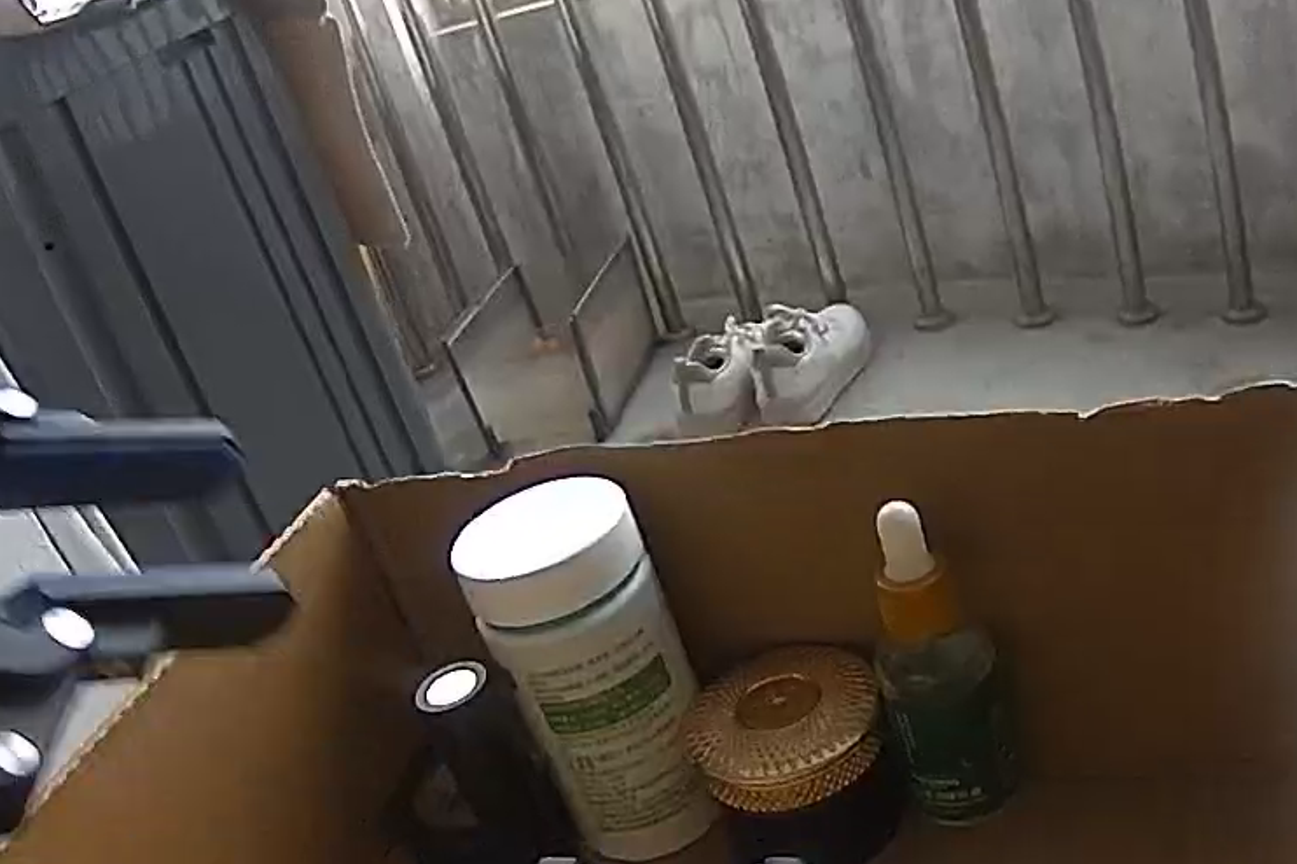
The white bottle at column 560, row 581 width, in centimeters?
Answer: A gripper closing on the white bottle at column 560, row 581 needs an opening of about 4.7 cm.
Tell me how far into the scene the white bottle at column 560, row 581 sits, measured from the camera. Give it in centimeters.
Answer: In camera coordinates, the white bottle at column 560, row 581 has a depth of 34.2 cm.
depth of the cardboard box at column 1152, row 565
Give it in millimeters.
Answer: The cardboard box at column 1152, row 565 lies at roughly 325 mm from the camera.
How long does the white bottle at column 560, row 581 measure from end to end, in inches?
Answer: The estimated length of the white bottle at column 560, row 581 is 4.6 in.
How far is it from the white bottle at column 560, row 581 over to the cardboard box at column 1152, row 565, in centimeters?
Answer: The distance of the white bottle at column 560, row 581 from the cardboard box at column 1152, row 565 is about 15.7 cm.
